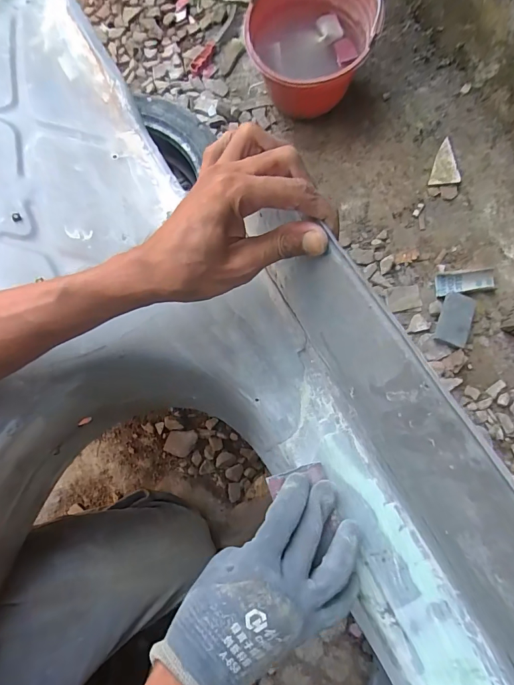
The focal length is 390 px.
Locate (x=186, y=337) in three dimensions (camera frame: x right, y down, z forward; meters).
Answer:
(-0.069, -0.004, 0.377)

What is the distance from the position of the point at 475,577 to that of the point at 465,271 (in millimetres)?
634

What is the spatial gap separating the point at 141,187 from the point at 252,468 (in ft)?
1.612

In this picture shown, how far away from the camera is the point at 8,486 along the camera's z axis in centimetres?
35.8

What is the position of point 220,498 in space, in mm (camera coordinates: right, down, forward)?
(-67, 276, 674)

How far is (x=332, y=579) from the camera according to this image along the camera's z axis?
292 millimetres

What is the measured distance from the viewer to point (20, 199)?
0.403m

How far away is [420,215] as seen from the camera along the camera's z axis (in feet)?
2.776

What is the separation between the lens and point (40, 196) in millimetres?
409

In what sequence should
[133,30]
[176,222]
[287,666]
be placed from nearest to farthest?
1. [176,222]
2. [287,666]
3. [133,30]

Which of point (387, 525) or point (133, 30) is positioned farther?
point (133, 30)

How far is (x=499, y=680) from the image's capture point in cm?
32.4

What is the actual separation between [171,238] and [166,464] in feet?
1.710

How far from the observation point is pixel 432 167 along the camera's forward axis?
2.832 ft

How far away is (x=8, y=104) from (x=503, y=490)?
0.607 metres

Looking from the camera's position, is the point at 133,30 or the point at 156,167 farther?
the point at 133,30

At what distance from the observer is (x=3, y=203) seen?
39.7 cm

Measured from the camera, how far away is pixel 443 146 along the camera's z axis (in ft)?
2.820

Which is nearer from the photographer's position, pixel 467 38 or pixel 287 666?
pixel 287 666

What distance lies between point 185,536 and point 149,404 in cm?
20.9

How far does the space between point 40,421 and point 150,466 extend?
36.4 cm

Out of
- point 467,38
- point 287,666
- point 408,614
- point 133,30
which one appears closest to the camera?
point 408,614

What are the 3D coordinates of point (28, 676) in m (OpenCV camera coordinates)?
(-0.237, 0.346, 0.368)
